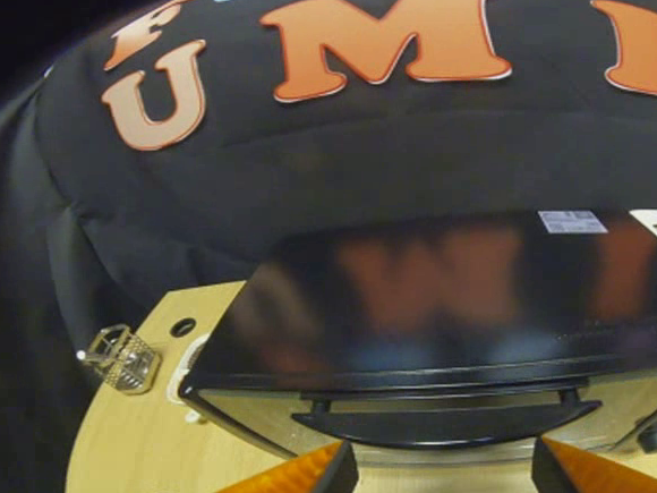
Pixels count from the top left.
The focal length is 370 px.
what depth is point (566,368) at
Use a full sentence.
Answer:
The range from the camera to point (566,368) is 13.0cm.
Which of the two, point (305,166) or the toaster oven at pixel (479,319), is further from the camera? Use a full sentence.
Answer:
Comparing the toaster oven at pixel (479,319) and point (305,166), the more distant object is point (305,166).
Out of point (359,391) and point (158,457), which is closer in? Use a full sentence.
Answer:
Measured from the camera, the closer of point (359,391) and point (158,457) is point (359,391).
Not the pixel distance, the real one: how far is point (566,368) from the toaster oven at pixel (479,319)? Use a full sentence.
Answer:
A string stretched from point (566,368) to the toaster oven at pixel (479,319) would measure 5.6cm.
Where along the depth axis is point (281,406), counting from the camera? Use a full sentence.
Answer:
Measured from the camera, point (281,406) is 18.5cm away.
